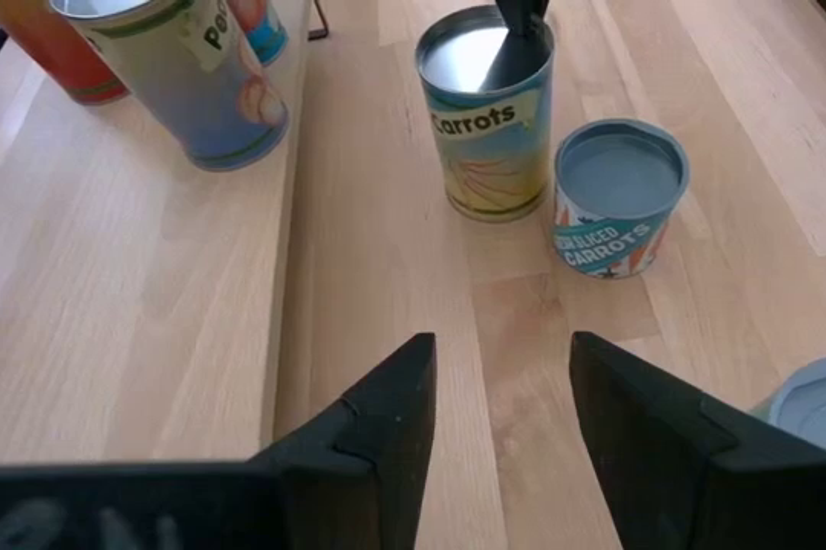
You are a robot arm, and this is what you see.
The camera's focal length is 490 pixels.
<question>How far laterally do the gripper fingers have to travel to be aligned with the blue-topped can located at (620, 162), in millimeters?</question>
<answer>right: 69 millimeters</answer>
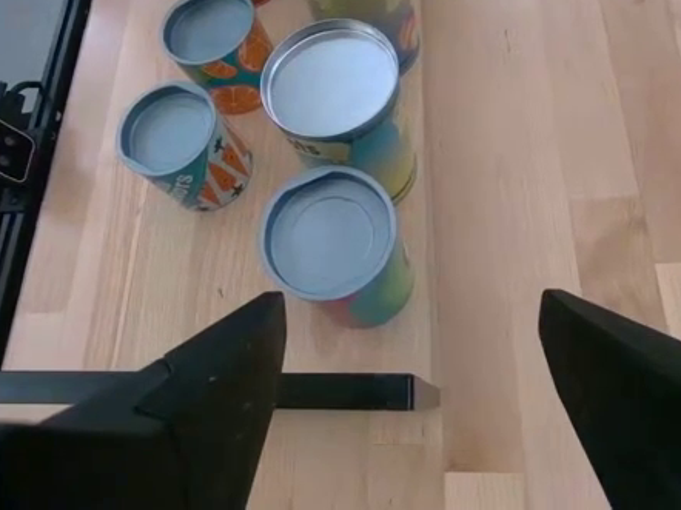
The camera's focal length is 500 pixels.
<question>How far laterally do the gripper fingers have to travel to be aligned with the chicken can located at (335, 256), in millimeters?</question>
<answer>left: 29 millimeters</answer>
